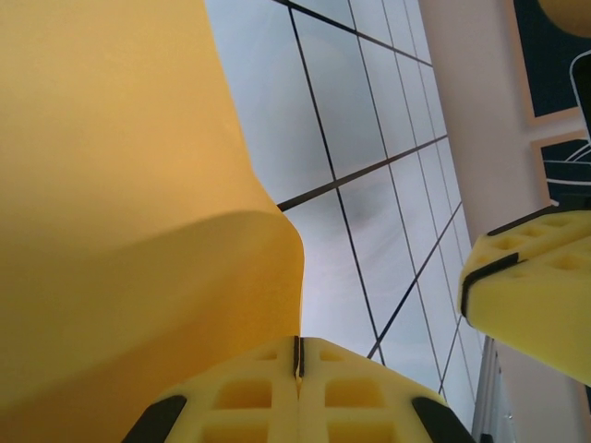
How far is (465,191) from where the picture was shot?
0.55 meters

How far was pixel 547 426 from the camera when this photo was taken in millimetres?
601

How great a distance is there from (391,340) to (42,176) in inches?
8.59

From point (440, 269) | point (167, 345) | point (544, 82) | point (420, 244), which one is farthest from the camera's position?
point (544, 82)

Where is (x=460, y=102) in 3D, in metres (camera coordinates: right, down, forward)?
(0.243, -0.176, 0.530)

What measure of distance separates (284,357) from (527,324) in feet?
0.25

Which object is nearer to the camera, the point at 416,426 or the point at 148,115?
the point at 416,426

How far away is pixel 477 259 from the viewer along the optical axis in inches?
5.06

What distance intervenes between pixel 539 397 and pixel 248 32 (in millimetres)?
708

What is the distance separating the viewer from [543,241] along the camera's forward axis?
0.417 feet

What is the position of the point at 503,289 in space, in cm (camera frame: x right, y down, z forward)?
(6.4, 2.0, 11.0)

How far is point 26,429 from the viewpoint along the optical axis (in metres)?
0.07

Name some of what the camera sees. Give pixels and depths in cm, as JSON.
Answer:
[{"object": "sheet", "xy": [120, 185], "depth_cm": 10.0}]

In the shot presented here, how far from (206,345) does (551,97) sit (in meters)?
0.56

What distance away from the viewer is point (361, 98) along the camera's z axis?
263mm

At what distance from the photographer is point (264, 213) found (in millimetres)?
149

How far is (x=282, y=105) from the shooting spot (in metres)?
0.17

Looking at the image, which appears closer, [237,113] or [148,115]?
[148,115]
